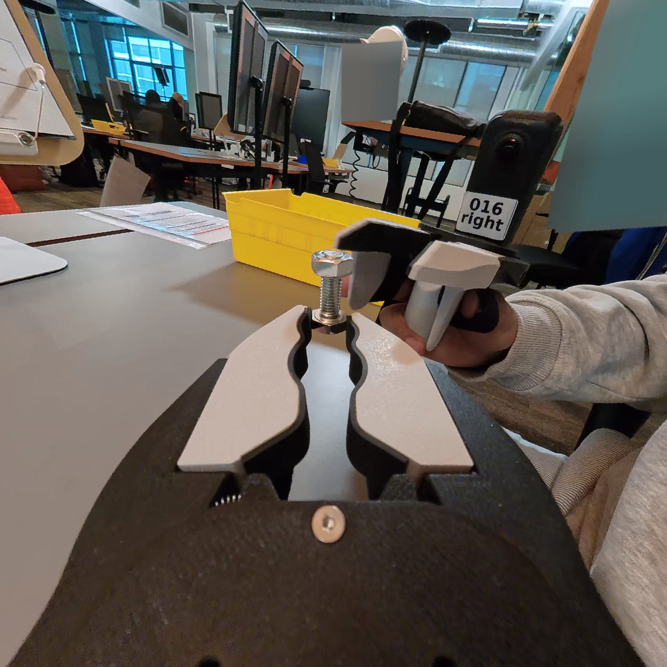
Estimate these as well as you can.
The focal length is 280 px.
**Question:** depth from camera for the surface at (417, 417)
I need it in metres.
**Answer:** Roughly 0.075 m from the viewpoint.

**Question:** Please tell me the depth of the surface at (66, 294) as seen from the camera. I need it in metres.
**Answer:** Estimated at 0.314 m.

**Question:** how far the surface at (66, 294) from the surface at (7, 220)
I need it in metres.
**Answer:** Somewhere around 0.312 m.

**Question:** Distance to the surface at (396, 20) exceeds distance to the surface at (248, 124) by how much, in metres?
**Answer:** Something like 3.517 m.

